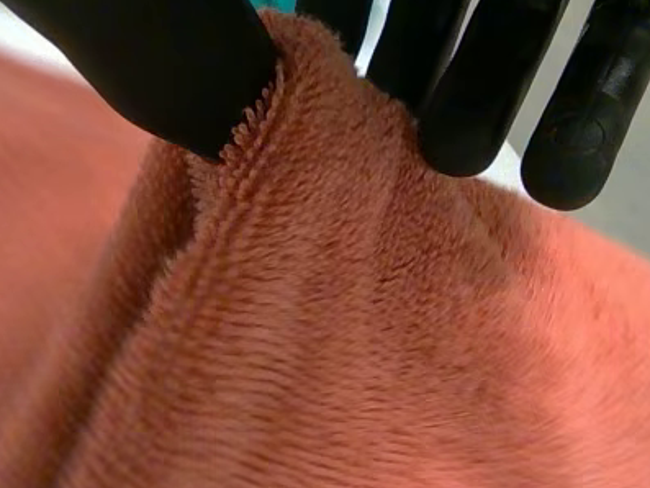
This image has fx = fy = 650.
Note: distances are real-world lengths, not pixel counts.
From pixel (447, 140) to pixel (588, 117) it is 2.5 cm.
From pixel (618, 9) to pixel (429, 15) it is 3.8 cm.
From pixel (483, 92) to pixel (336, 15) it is 4.1 cm.
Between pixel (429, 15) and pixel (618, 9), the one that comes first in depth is pixel (618, 9).
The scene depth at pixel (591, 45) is 11.0 cm.
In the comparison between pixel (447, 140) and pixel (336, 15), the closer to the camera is pixel (447, 140).
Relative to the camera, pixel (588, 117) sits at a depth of 10.8 cm.
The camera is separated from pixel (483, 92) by 11.7 cm.
